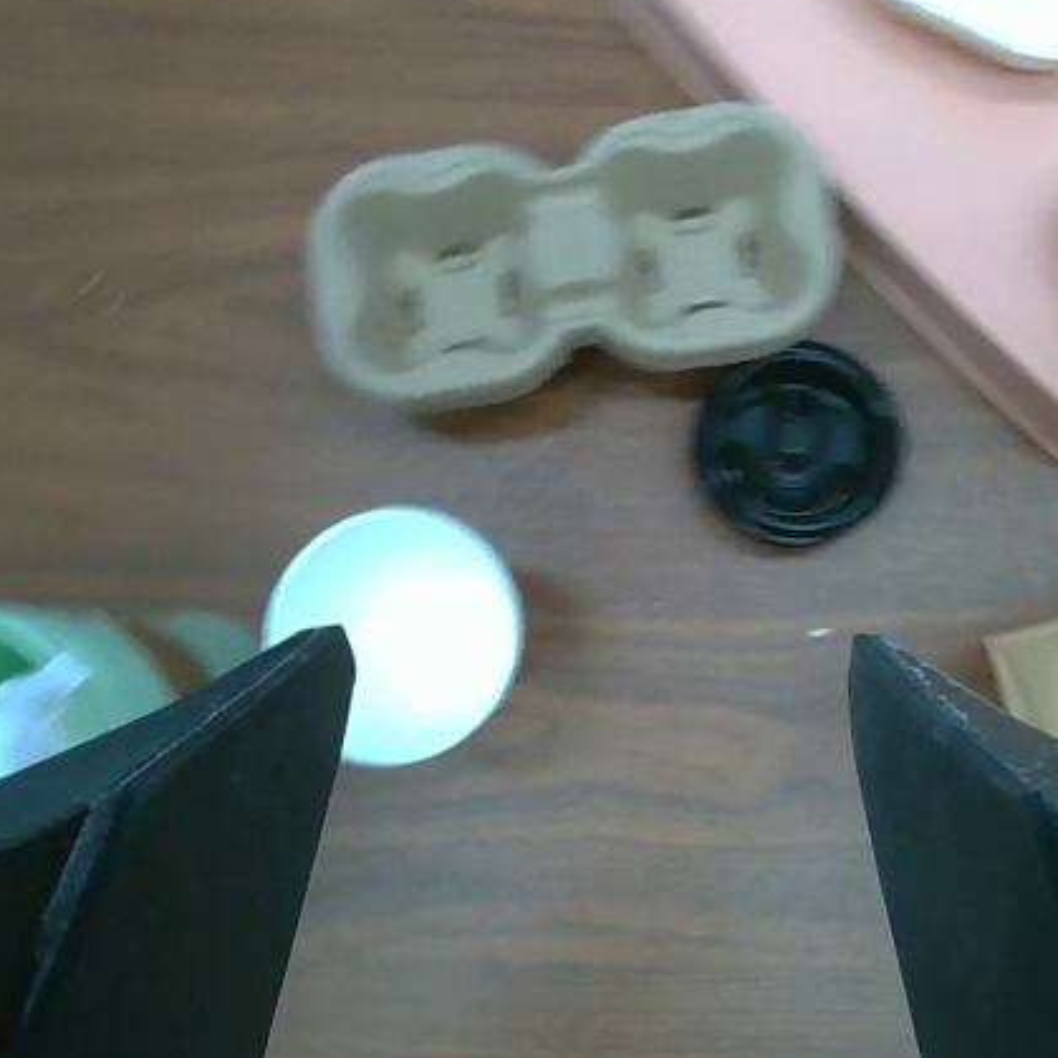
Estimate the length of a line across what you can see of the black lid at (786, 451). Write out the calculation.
Real size ≈ 9.0 cm
Edges: (700, 484), (894, 411)
Size in pixels = √((894 - 700)² + (484 - 411)²) = 207 px
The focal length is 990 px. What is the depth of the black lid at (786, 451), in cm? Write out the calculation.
Distance from the camera = focal length · real size / size in pixels = 990 · 9.0 / 207 = 43.0 cm
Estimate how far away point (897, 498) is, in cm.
45.2
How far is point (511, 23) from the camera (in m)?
0.492
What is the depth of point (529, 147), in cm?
48.1
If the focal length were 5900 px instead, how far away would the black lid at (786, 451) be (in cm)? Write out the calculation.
Distance from the camera = focal length · real size / size in pixels = 5900 · 9.0 / 207 = 256.5 cm
